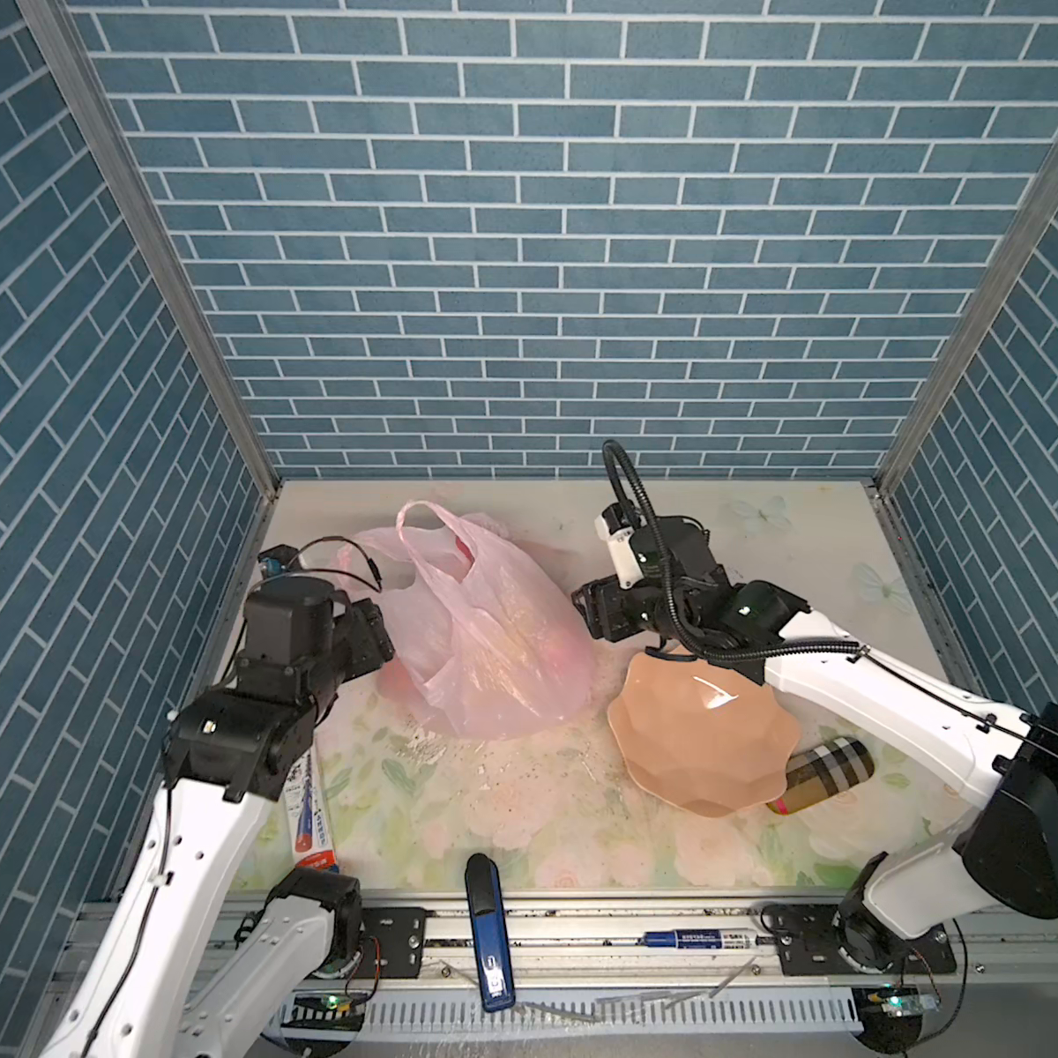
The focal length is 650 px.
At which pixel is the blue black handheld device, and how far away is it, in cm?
(483, 888), 77.4 cm
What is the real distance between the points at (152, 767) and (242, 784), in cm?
62.2
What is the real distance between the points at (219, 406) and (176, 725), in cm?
78.0
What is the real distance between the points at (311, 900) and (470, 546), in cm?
42.9
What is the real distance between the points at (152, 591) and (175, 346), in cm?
36.9
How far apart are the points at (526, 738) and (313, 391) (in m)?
0.69
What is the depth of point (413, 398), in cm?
112.5
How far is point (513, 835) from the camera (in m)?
0.83
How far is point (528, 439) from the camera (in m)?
1.20
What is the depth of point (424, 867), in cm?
81.0
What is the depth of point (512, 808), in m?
0.85
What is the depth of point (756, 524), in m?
1.18
